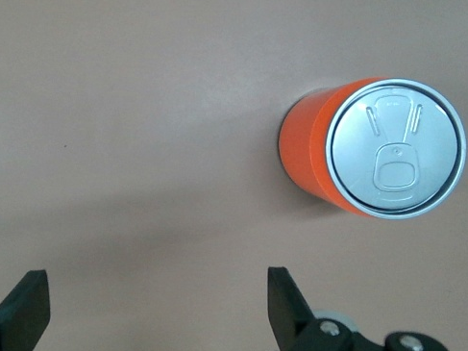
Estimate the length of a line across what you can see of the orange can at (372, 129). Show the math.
True span ≈ 16.2 cm
Endpoints: (372, 78), (372, 215)
Span in pixels = 215 - 78 = 137 px
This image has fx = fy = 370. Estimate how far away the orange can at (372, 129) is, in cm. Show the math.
Distance = focal length · true span / span in pixels = 370 · 16.2 / 137 = 43.8 cm
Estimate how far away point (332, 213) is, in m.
0.64
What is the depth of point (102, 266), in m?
0.66
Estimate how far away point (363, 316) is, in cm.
64.4
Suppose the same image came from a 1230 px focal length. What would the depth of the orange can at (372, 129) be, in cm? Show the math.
Distance = focal length · true span / span in pixels = 1230 · 16.2 / 137 = 145.4 cm
